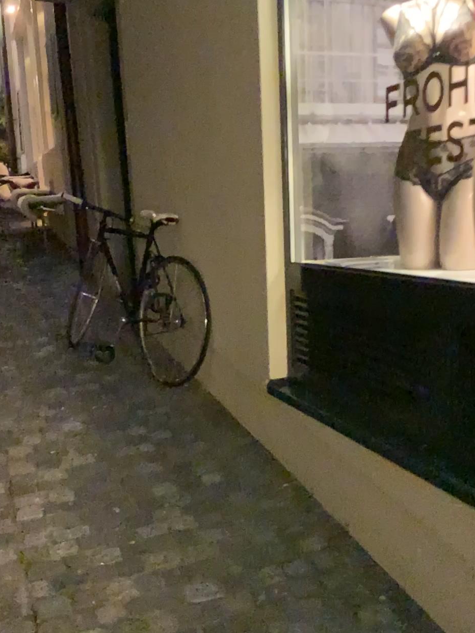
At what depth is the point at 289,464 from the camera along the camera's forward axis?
3021mm

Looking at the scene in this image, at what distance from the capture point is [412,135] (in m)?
2.62

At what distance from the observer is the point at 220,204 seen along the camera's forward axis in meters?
3.55

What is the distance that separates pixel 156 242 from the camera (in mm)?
4594

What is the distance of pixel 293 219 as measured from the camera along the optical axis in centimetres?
306

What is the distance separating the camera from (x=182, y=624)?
84.1 inches

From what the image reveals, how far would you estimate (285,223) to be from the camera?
120 inches

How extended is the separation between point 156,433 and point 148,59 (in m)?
2.28

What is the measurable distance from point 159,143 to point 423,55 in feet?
7.38

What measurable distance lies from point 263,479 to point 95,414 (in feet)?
3.66

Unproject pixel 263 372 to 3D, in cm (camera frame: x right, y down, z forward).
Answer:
(10, 23, 330)

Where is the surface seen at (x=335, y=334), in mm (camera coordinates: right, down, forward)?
(334, 61, 2747)

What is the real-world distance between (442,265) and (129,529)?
1.36 m

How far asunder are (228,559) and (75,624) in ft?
1.68

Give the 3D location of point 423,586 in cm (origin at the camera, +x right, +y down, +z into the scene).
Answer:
(50, 73, 212)

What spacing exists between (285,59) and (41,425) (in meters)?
1.90

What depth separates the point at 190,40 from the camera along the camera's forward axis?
3885 millimetres

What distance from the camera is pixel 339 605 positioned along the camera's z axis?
2.18 metres
